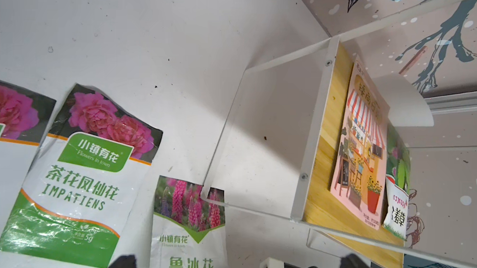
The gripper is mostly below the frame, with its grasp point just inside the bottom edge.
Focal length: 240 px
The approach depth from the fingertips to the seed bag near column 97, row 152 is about 147 millimeters.
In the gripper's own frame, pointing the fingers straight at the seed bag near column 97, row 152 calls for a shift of 143 millimeters to the left and 44 millimeters down.
